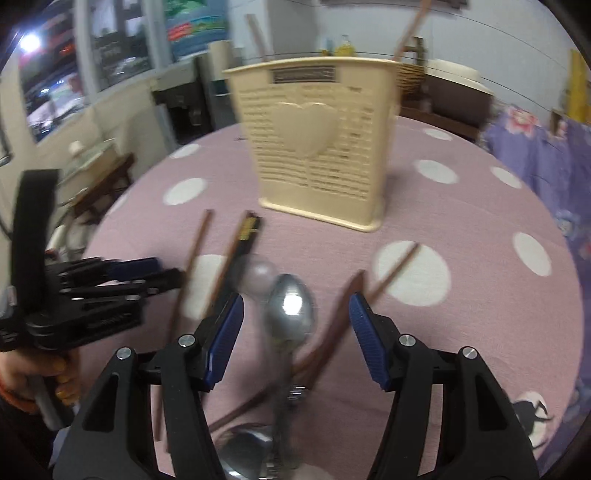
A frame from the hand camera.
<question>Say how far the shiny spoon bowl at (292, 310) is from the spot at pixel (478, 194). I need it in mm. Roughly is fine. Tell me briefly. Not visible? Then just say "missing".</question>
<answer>They're about 300mm apart.</answer>
